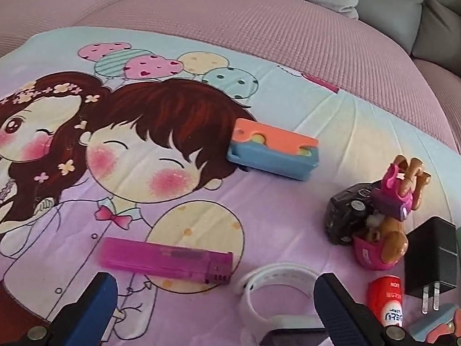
Do you know how wide the purple lighter is? Report lengths in cm.
1.9 centimeters
Can you measure the purple lighter seen at [166, 259] to the cartoon-print cloth seen at [35, 297]? Report lengths in cm.
8.7 centimeters
What is the direct line distance between the pink cover seen at [260, 22] and the white watch seen at [278, 306]? Report lengths in cm.
44.1 centimeters
